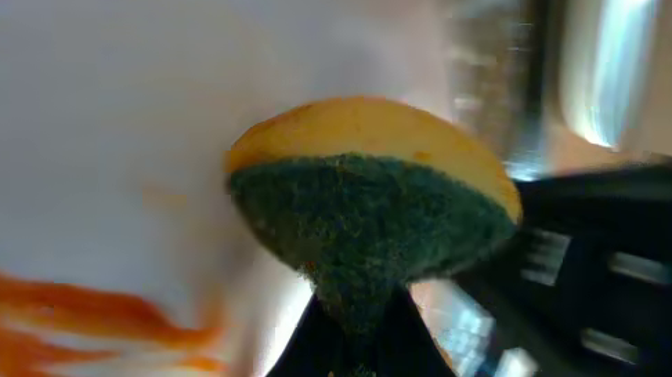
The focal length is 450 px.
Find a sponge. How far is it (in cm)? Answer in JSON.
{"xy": [371, 196], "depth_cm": 7.2}
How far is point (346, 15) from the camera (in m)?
0.12
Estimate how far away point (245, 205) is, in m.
0.08
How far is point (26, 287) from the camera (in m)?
0.07
